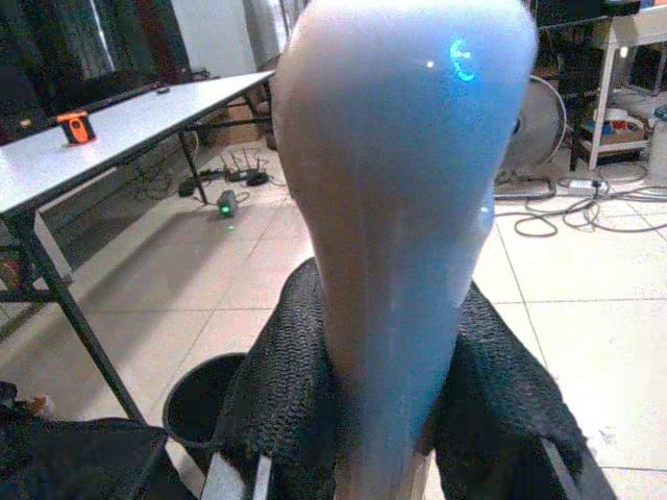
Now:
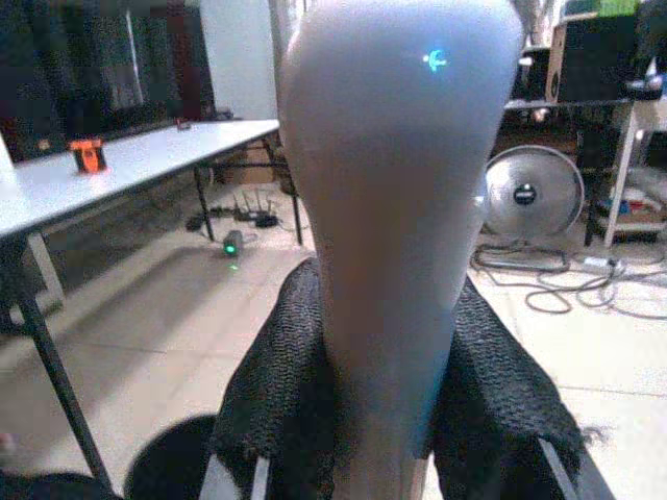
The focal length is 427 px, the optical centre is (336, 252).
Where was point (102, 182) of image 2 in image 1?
[94, 152]
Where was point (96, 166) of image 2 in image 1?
[85, 136]
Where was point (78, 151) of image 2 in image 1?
[65, 123]
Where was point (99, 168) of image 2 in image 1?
[88, 138]
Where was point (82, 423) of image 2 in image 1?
[113, 376]
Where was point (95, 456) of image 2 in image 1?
[129, 404]
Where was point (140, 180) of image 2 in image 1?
[131, 146]
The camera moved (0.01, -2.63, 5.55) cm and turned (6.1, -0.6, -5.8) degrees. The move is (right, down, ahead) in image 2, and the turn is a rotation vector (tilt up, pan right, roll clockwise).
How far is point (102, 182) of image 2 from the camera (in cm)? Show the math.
Same point in image 1: (94, 152)
Lens distortion: small
Corrected for the turn = (94, 152) rotated by (-6.1, 0.6, 5.8) degrees = (114, 176)
Parallax in x = 114 − 102 = 12 px
Pixels from centre = 114 − 336 = -222 px
Depth = (focal length × move right − pixels from centre × move ahead) / parallax = (427 × 0.01 − (-222) × 5.55) / 12 = (4.27 − (-1232.1)) / 12 = 1236.37 / 12 = 103.0 cm
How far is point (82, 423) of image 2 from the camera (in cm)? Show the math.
Same point in image 1: (113, 376)
Lens distortion: small
Corrected for the turn = (113, 376) rotated by (-6.1, 0.6, 5.8) degrees = (97, 402)
Parallax in y = 402 − 423 = -21 px
Pixels from centre = 402 − 252 = 150 px
Depth = (focal length × move down − pixels from centre × move ahead) / parallax = (427 × (-2.63) − 150 × 5.55) / (-21) = (-1123.01 − 832.5) / (-21) = -1955.51 / (-21) = 93.1 cm
